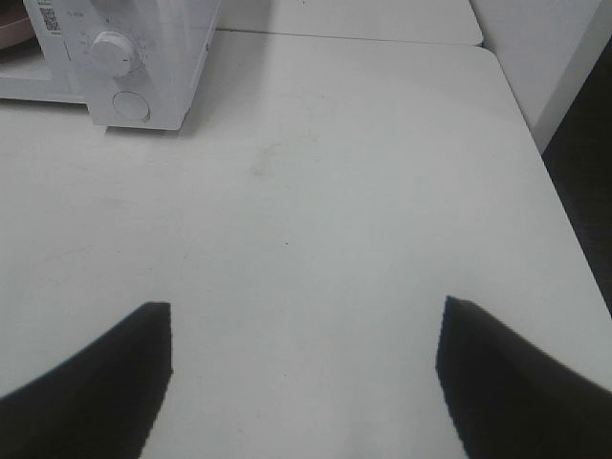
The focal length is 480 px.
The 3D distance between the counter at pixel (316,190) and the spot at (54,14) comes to 28.3 centimeters.
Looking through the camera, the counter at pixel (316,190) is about 48.7 centimeters away.
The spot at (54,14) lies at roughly 42.1 centimeters from the camera.
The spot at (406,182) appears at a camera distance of 50.2 centimeters.
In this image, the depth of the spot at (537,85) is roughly 56.8 centimeters.
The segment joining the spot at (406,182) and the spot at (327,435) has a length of 26.7 centimeters.
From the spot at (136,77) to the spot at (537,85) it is 45.0 centimeters.
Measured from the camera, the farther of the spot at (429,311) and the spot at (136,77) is the spot at (136,77).
